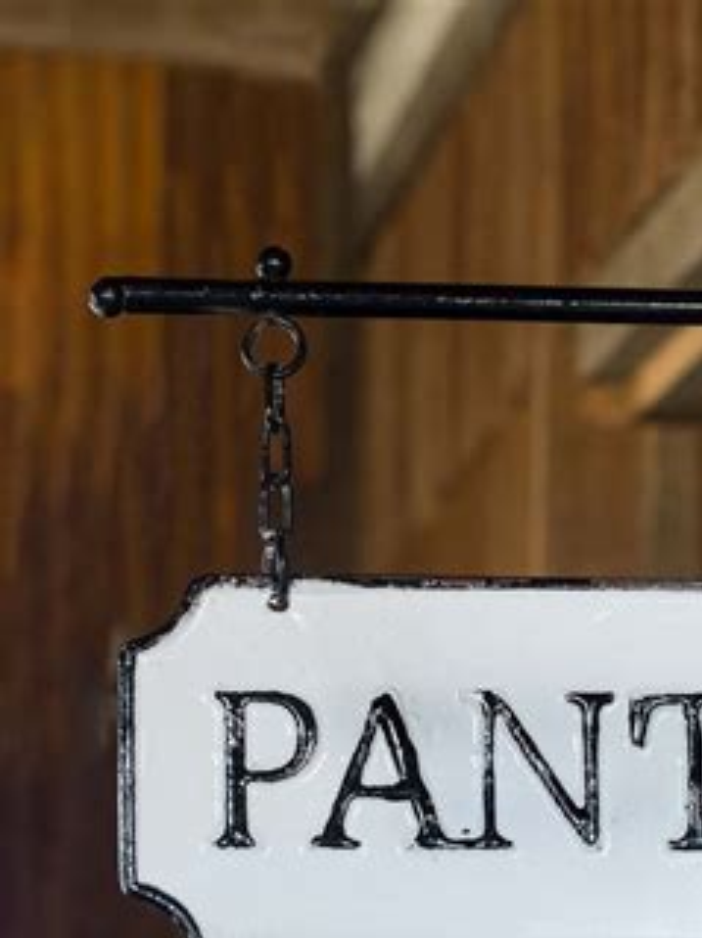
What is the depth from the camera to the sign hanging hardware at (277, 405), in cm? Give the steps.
Edges: (275, 246), (273, 608)
True span across the line of sight ≈ 12.4 cm
Span in the image = √((275 − 273)² + (608 − 246)²) = 362 px
Focal length ≈ 5990 px
Distance from the camera = focal length × true span ÷ span in the image = 5990 × 12.4 ÷ 362 = 205.2 cm
